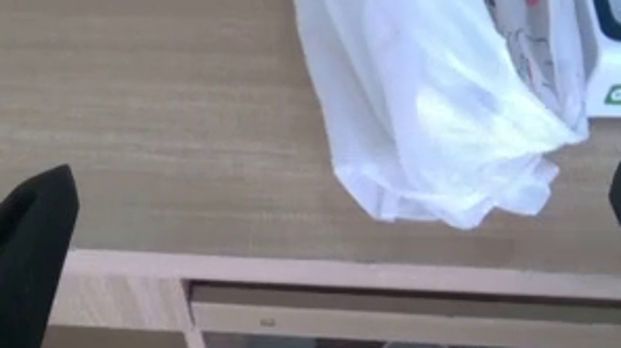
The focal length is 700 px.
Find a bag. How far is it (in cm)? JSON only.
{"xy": [452, 97], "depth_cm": 31.8}
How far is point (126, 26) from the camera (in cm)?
48.5
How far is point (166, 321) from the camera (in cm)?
50.0
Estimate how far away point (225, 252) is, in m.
0.384
